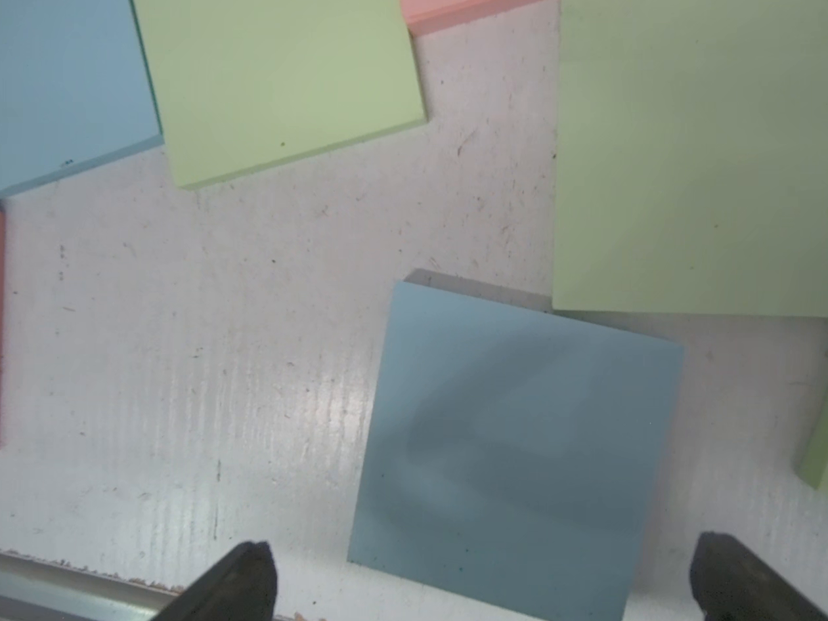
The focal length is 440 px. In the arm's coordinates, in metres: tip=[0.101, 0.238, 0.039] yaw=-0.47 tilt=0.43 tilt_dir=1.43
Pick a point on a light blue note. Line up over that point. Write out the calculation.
Light blue note: at (524, 404)
Spot straight below the gripper: (475, 503)
Offset right in the image ≈ 0.012 m
Offset up in the image ≈ 0.024 m
Image right, in the arm's axes = (cos(yaw), sin(yaw)) = (cos(-0.47), sin(-0.47)) = (0.892, -0.453)
Image up, in the arm's axes = (-sin(yaw), cos(yaw)) = (0.453, 0.892)
Move = offset right × image right + offset up × image up = 0.012 × (0.892, -0.453) + 0.024 × (0.453, 0.892) = (0.022, 0.016) m
Goal = tip + move = (0.101, 0.238) + (0.022, 0.016) = (0.123, 0.254) m
Length of the move = √(0.022² + 0.016²) = 0.027 m
Already lined up (within 0.02 m)? 0.027 ≥ 0.02, so no
